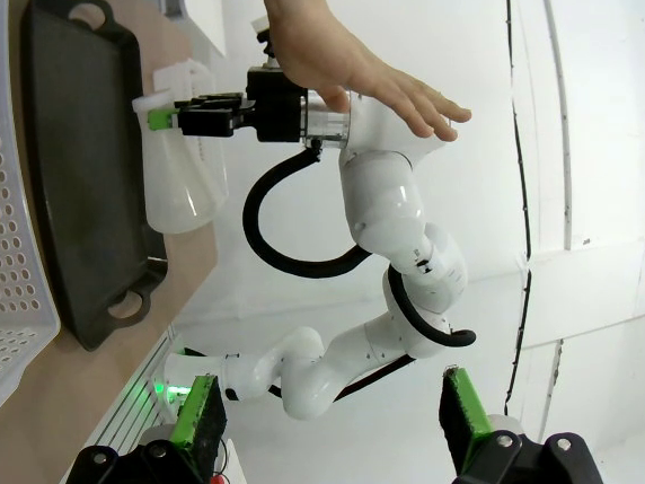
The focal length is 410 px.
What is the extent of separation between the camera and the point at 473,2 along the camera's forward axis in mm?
1393

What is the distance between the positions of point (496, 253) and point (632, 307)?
96.4 cm

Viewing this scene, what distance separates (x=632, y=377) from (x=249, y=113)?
260.6 cm

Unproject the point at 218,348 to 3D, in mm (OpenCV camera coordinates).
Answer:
(-484, 490, 1814)

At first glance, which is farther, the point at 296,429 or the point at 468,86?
the point at 296,429

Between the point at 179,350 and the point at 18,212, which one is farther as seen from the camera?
the point at 179,350

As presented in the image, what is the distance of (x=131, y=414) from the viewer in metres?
0.727

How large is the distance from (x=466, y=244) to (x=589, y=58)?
1.044 metres

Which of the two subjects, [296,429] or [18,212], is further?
[296,429]

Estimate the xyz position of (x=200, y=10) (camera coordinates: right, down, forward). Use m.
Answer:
(-0.324, -0.619, 0.941)

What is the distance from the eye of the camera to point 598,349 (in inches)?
70.80

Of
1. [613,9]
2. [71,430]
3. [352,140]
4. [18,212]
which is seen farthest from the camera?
[613,9]

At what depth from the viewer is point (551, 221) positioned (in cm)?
161.4

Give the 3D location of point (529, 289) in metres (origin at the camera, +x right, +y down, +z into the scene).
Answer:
(0.906, 0.202, 1.628)

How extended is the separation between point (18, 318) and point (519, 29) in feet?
5.977

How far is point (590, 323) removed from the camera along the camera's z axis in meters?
1.743

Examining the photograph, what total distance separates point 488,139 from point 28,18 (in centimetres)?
158.2

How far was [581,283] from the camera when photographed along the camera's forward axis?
1.684 metres

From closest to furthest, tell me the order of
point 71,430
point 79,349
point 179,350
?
1. point 71,430
2. point 79,349
3. point 179,350

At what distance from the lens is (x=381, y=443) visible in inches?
74.15

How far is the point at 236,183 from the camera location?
5.279ft

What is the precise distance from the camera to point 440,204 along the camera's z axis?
1610mm

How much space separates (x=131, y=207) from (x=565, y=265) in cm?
178.6
